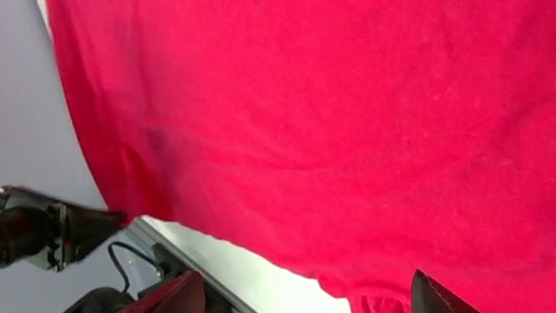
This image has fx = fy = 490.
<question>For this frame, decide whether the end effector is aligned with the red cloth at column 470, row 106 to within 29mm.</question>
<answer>Nope.</answer>
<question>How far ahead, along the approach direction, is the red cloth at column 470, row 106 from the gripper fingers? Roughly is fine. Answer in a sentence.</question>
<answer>The approach depth from the fingertips to the red cloth at column 470, row 106 is about 0.09m.</answer>
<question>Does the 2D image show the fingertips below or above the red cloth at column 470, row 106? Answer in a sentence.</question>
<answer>In the 2D image, the fingertips are below the red cloth at column 470, row 106.</answer>
